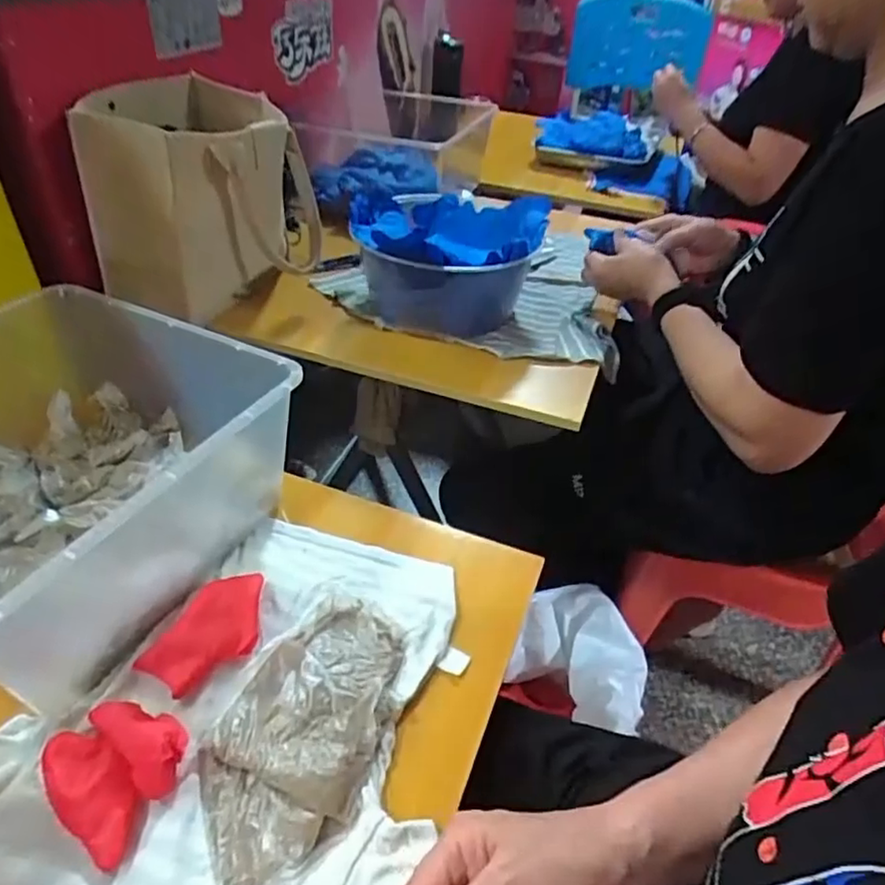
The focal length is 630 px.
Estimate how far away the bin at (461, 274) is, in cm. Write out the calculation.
Endpoints: (348, 228), (547, 228)
True size ≈ 24.6 cm
Apparent size = 547 − 348 = 199 px
Distance from the camera = focal length × true size ÷ apparent size = 630 × 24.6 ÷ 199 = 77.9 cm
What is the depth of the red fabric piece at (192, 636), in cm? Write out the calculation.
Endpoints: (263, 576), (165, 686)
True size ≈ 10.9 cm
Apparent size = √((263 − 165)² + (686 − 576)²) = 147 px
Distance from the camera = focal length × true size ÷ apparent size = 630 × 10.9 ÷ 147 = 46.7 cm
